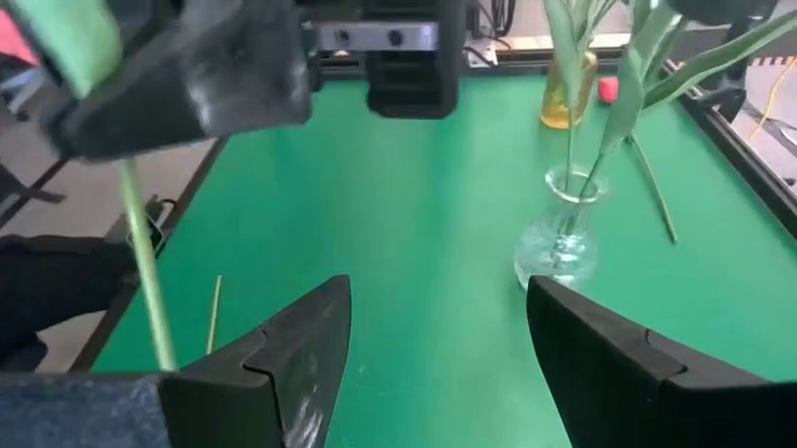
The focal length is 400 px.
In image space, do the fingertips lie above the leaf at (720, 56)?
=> no
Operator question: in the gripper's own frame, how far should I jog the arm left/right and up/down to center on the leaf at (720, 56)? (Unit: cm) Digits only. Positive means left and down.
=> (-14.0, -6.5)
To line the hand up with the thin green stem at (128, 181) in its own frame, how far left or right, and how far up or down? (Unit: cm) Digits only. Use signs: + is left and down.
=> (9.3, -2.7)
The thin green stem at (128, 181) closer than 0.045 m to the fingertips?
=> no
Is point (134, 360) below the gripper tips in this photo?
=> yes
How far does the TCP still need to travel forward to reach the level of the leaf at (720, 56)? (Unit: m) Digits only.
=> 0.112
